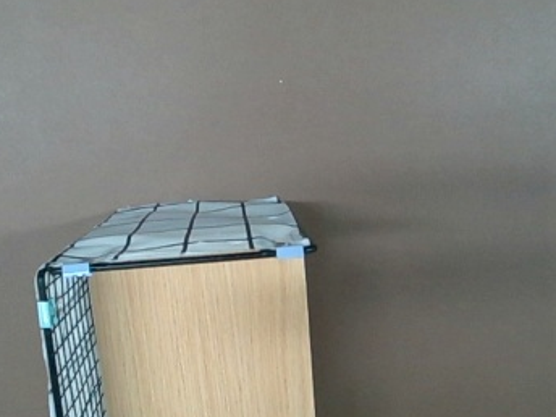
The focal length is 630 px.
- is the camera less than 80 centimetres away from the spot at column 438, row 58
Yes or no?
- Yes.
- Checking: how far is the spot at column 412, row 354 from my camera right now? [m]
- Approximately 0.59 metres.
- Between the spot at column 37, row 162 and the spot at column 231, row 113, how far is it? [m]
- Approximately 0.18 metres.
